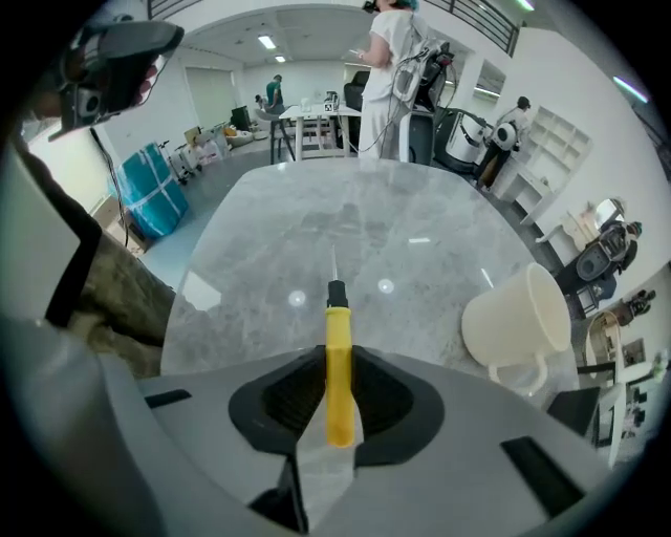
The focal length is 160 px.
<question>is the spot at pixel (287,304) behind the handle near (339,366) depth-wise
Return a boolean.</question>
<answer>True</answer>
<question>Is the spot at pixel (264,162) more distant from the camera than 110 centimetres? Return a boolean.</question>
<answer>True</answer>
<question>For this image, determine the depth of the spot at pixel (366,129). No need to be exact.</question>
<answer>81 centimetres</answer>
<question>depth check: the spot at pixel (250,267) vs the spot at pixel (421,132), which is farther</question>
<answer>The spot at pixel (421,132)</answer>
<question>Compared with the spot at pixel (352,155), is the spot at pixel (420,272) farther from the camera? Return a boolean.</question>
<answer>False</answer>
